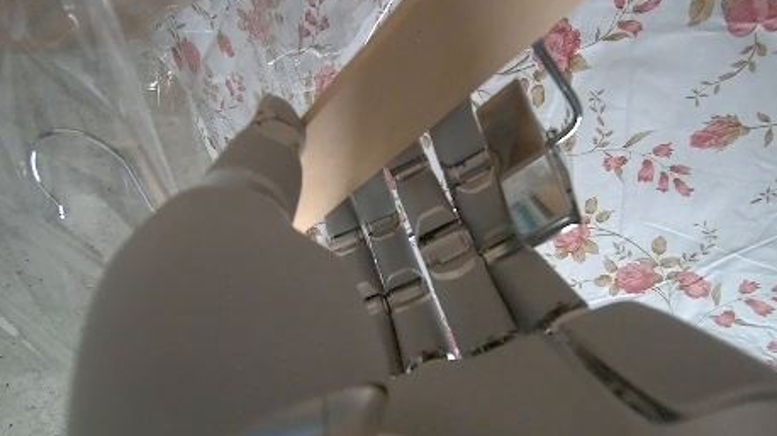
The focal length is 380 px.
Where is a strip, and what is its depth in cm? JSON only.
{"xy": [450, 34], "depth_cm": 10.2}
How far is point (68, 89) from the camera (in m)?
0.85
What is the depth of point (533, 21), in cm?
10.1
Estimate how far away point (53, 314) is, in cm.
85.5
